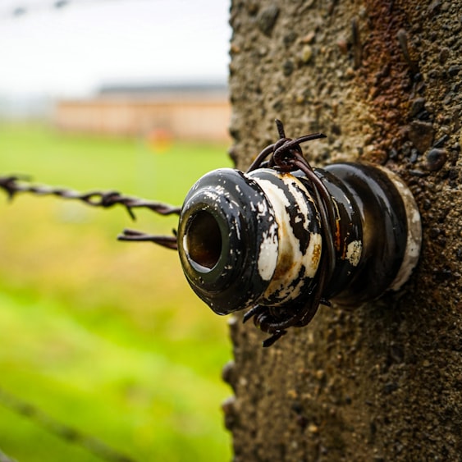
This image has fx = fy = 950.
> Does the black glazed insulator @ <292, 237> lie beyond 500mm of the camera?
No
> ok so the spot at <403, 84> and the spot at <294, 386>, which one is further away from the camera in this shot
I think the spot at <294, 386>.
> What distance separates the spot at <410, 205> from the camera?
357mm or so.
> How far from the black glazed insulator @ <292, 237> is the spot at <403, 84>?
Somewhere around 87mm.
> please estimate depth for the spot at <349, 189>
I'd say 351mm.
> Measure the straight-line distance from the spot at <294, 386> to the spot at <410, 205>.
I get 113mm.
